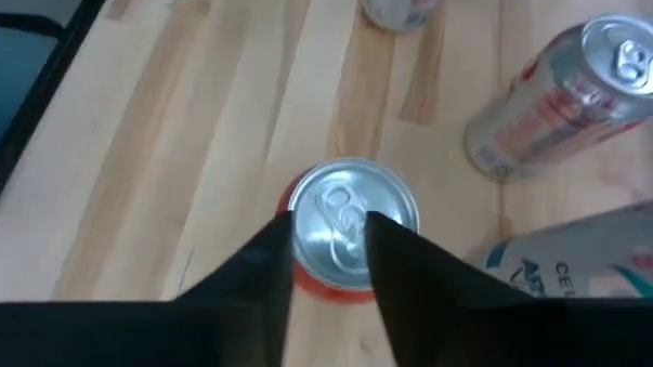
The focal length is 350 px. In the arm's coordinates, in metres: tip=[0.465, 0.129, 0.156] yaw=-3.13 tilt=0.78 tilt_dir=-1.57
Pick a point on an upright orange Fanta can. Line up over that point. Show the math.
Upright orange Fanta can: pixel (347, 237)
Spot straight below the gripper: (330, 250)
Offset right in the picture ≈ 0.006 m
Offset up in the picture ≈ 0.005 m
Picture right, in the arm's axes = (cos(yaw), sin(yaw)) = (cos(-3.13), sin(-3.13)) = (-1.000, -0.012)
Picture up, in the arm's axes = (-sin(yaw), cos(yaw)) = (0.012, -1.000)
Move = offset right * picture right + offset up * picture up = 0.006 * (-1.000, -0.012) + 0.005 * (0.012, -1.000) = (-0.006, -0.005) m
Goal = tip + move = (0.465, 0.129) + (-0.006, -0.005) = (0.459, 0.124) m
Length of the move = sqrt((-0.006)^2 + (-0.005)^2) = 0.008 m
Lined up already (within 0.02 m)? 0.008 < 0.02, so yes
